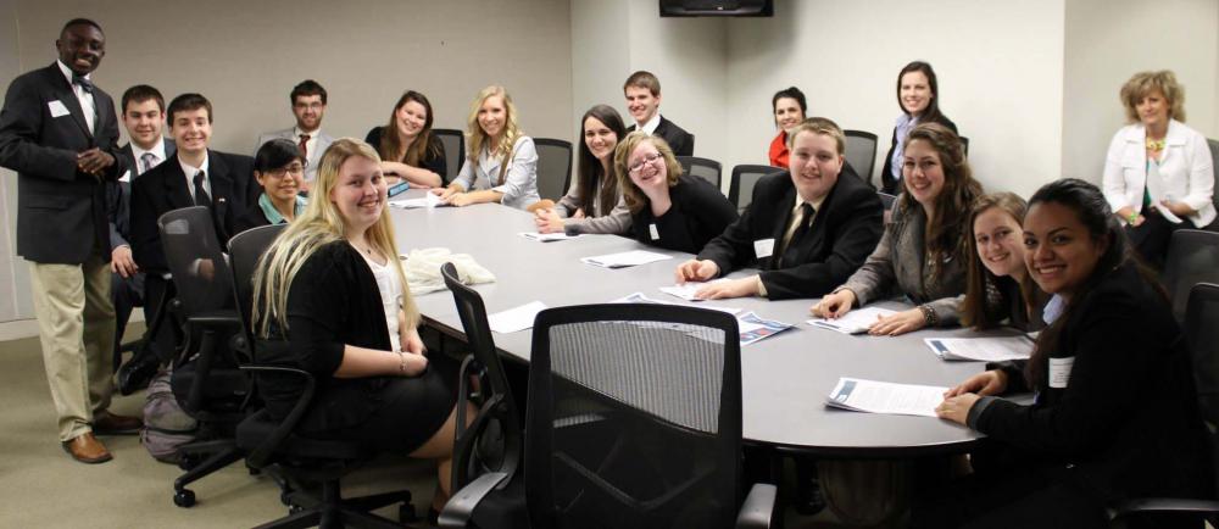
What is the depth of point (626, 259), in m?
4.164
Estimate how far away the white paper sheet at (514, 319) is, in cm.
326.3
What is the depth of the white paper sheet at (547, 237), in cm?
478.5
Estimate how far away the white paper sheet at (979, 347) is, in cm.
274.0
